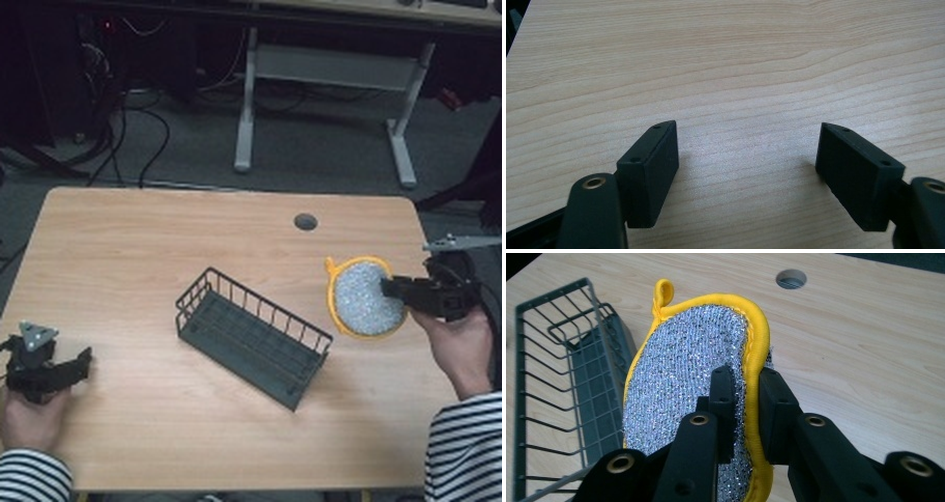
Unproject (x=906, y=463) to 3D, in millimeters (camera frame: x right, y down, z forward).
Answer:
(46, 21, 56)

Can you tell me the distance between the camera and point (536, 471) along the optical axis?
274mm

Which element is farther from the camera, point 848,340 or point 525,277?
point 525,277

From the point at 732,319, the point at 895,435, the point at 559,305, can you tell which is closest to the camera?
the point at 732,319

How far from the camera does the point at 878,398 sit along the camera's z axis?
0.262m

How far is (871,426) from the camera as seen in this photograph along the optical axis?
24.7 centimetres

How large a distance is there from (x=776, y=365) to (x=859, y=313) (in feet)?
0.487

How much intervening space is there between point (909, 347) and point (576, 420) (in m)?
0.444

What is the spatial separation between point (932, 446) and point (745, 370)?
0.256 m

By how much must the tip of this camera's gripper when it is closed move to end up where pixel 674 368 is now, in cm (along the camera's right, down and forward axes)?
(-3.5, -1.1, 0.4)

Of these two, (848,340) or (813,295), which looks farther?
(813,295)

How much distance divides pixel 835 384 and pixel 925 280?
0.233 m

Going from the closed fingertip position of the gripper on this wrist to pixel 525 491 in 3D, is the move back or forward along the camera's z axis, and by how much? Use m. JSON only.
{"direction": "forward", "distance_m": 0.060}

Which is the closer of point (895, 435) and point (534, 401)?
point (895, 435)

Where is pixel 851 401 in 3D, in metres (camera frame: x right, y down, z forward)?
(0.148, 0.029, 0.264)

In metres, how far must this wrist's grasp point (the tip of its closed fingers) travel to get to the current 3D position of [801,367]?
0.203

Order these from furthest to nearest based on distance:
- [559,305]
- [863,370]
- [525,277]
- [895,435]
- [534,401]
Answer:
[525,277]
[559,305]
[534,401]
[863,370]
[895,435]

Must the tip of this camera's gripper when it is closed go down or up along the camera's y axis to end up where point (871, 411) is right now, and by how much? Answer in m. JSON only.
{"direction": "down", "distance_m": 0.032}

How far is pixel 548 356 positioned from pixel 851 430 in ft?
1.470

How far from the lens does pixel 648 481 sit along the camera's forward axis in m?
0.061

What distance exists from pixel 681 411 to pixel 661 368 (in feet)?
0.096

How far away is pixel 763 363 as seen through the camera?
99 mm

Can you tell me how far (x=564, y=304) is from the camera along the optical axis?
417 millimetres

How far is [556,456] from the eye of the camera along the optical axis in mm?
279

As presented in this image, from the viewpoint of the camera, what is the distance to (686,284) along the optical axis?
39.8cm

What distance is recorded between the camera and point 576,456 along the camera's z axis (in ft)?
0.901

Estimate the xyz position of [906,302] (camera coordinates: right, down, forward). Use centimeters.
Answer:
(26.2, -10.8, 32.1)
